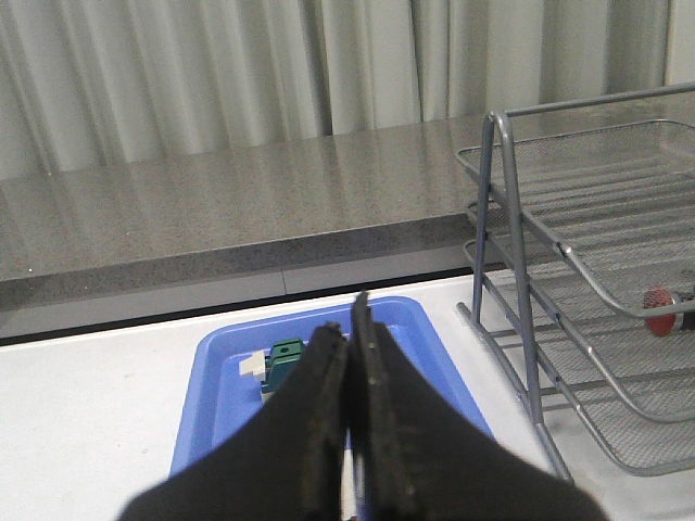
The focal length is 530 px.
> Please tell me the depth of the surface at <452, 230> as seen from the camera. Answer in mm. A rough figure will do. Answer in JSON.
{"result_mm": 715}
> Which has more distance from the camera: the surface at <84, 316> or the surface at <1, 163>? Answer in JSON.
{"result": "surface at <1, 163>"}
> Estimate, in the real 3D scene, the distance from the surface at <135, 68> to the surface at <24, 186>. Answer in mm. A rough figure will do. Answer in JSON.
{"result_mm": 344}
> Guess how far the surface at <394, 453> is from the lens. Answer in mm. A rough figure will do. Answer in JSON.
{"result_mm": 70}
